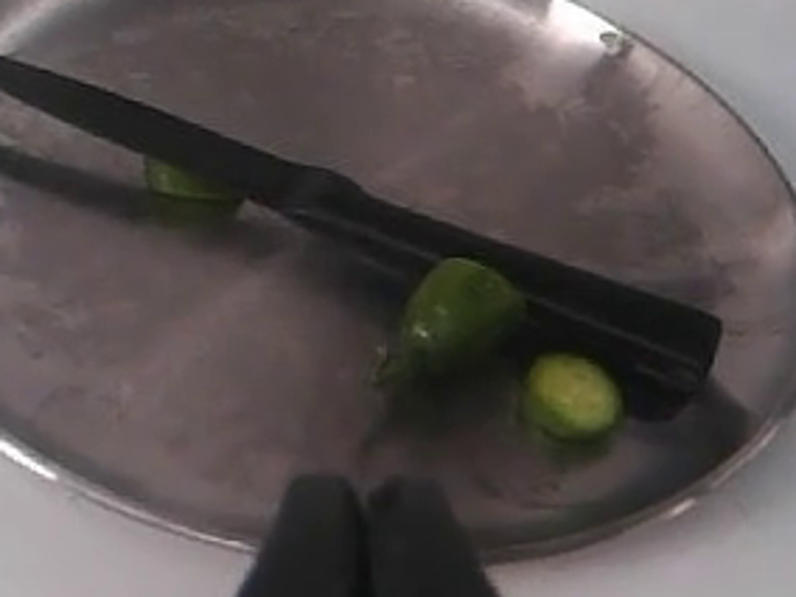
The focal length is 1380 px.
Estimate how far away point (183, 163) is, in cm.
36.7
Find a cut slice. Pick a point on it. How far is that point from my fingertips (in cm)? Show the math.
Where the fingertips would meet: pixel (365, 578), depth: about 12.0 cm
Cut slice: pixel (573, 399), depth: about 32.7 cm
Ahead = object depth - fingertip depth = 32.7 - 12.0 = 20.7 cm
Right of the fingertips: about 5.2 cm
Down from the fingertips: about 1.3 cm
Straight-line distance = sqrt(ahead^2 + right^2 + down^2) = sqrt(20.7^2 + 5.2^2 + 1.3^2) = 21.4 cm
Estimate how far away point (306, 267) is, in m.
0.360
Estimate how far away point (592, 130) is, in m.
0.436
